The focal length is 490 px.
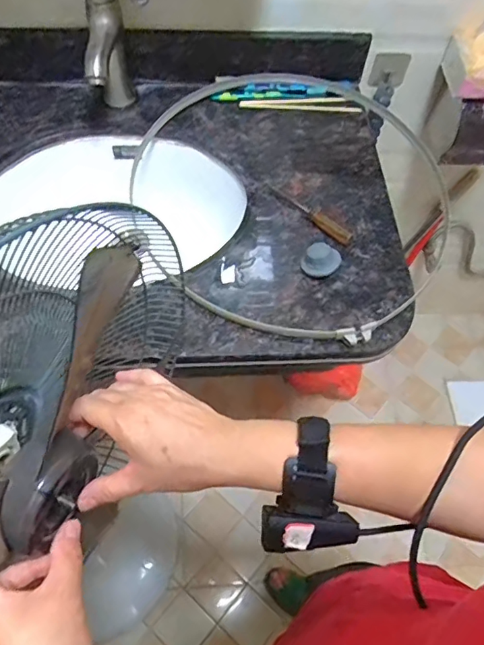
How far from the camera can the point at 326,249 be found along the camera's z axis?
0.625 m

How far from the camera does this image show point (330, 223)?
0.678 metres

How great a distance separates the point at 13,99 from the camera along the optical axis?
784 mm

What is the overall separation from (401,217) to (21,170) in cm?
87.6

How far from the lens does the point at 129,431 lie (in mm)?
351

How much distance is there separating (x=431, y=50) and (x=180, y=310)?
0.600 meters

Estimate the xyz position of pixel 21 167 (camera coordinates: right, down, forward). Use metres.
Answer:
(-0.363, -0.255, 0.812)

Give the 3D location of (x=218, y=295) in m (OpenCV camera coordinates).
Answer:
(-0.030, -0.035, 0.625)

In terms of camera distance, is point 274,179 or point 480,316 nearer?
point 274,179

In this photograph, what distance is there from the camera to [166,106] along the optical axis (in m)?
0.787

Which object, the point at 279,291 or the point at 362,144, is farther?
the point at 362,144

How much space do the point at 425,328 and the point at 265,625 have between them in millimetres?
1002

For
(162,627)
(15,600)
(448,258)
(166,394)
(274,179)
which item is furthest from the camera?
(448,258)

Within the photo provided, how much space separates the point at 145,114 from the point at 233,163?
17.3 cm

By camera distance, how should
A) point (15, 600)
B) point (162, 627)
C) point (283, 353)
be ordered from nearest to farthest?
point (15, 600) → point (283, 353) → point (162, 627)

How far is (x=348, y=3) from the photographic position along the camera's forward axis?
2.625 feet

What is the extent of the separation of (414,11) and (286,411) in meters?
1.052

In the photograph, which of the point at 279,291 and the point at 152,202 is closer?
the point at 279,291

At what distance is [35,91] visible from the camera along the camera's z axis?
0.790 m

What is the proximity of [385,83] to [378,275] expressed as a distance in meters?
0.418

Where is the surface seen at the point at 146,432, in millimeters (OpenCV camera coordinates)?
(-68, 78, 352)

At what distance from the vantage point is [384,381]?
160.4cm

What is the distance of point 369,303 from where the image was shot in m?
0.626
